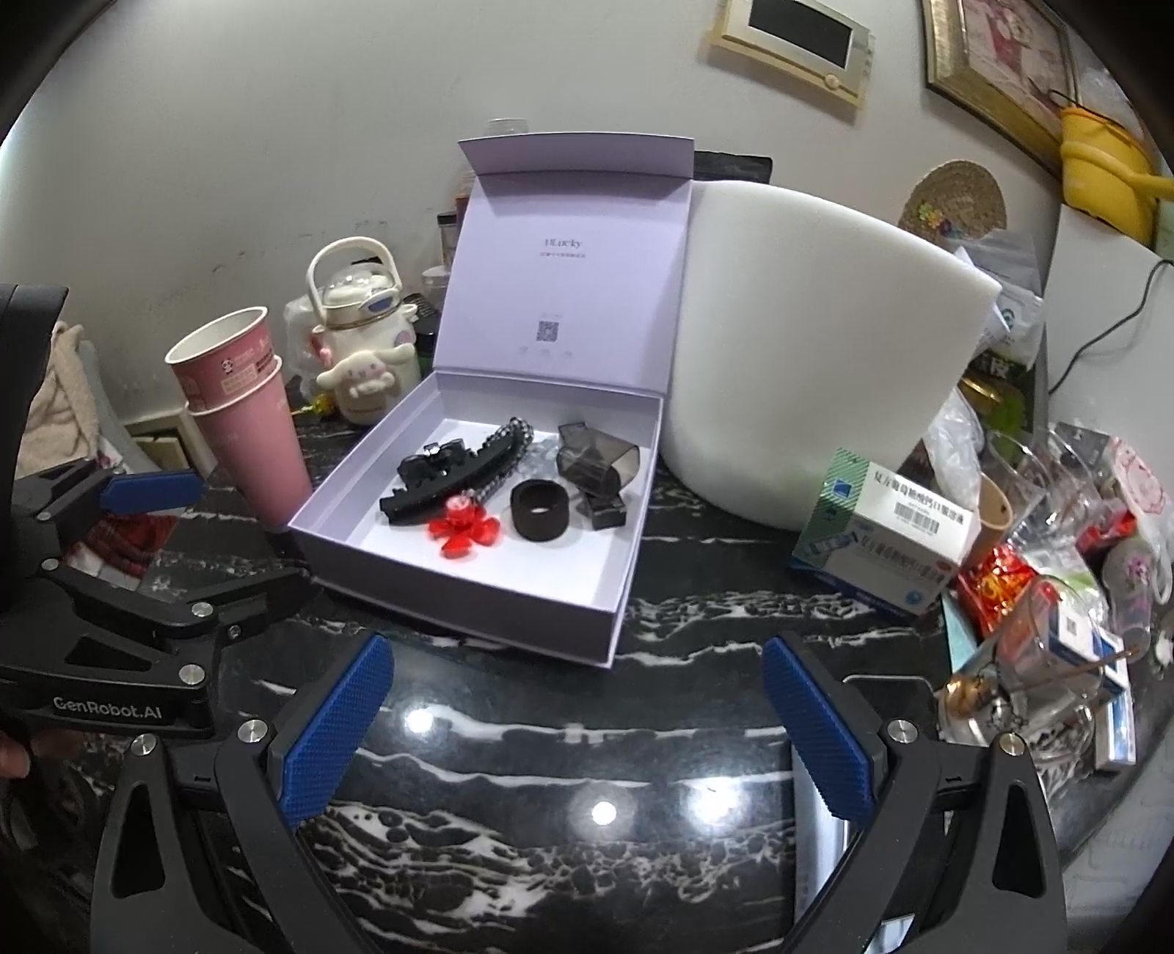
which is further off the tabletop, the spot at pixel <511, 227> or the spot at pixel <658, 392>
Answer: the spot at pixel <511, 227>
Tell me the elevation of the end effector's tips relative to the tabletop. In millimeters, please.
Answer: 132 millimeters
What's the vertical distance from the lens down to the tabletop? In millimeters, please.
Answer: 247 millimeters
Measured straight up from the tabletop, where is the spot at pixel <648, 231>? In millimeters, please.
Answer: 186 millimeters
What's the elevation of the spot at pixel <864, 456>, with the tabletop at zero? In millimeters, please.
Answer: 92 millimeters
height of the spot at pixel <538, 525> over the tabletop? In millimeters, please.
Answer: 20 millimeters
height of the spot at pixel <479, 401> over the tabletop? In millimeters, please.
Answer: 30 millimeters
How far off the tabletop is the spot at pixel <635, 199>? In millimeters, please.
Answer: 215 millimeters
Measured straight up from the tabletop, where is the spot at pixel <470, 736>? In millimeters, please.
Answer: 0 millimeters
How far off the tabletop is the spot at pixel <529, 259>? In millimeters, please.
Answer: 156 millimeters
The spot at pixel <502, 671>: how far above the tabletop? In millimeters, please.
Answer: 0 millimeters
